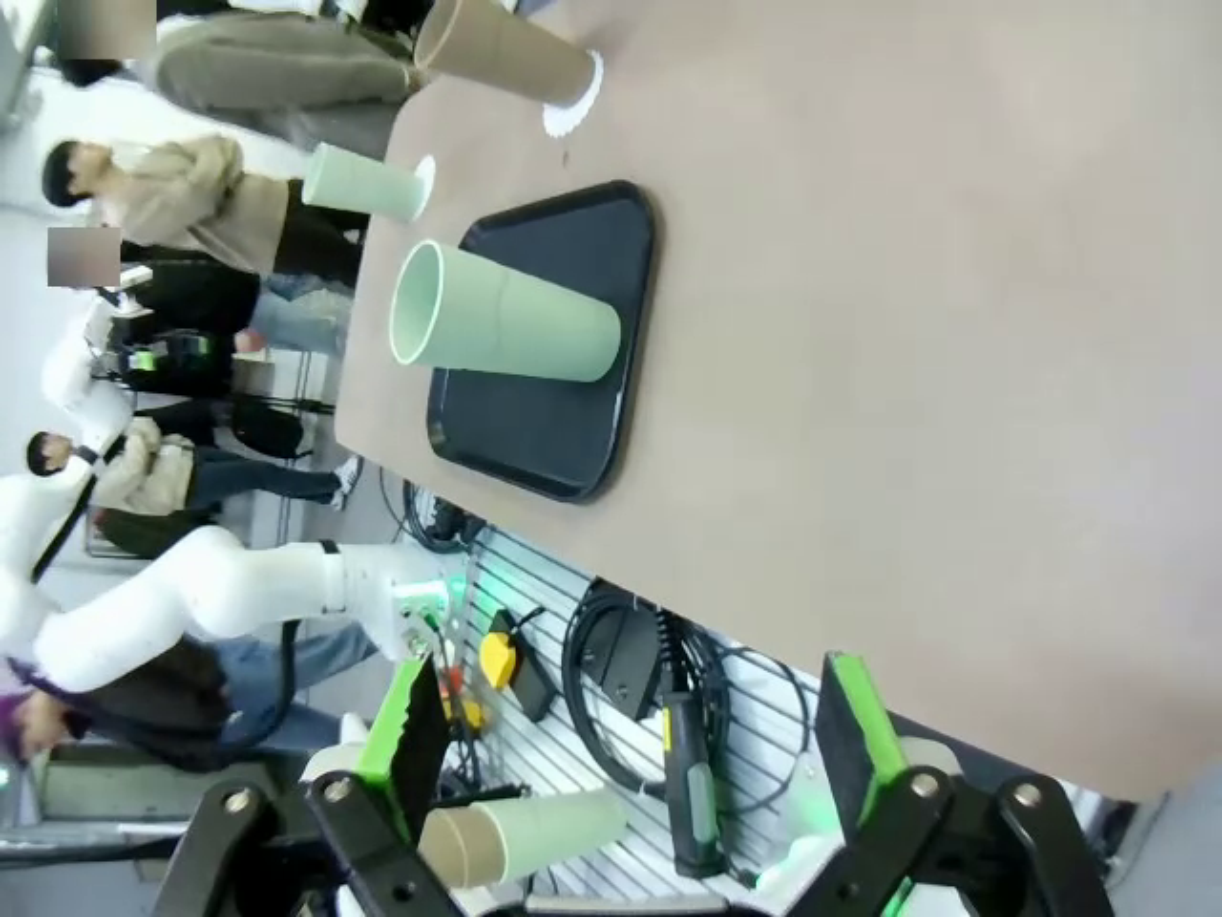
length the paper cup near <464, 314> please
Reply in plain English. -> I'd guess 0.172 m.
